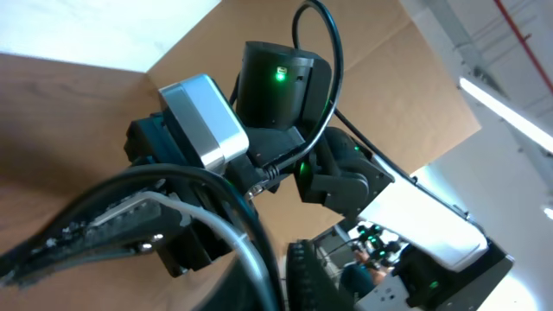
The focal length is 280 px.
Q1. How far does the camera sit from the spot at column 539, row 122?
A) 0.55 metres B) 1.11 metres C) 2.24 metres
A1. C)

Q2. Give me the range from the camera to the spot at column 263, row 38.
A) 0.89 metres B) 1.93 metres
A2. A)

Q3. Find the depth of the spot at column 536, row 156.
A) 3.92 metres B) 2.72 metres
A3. B)

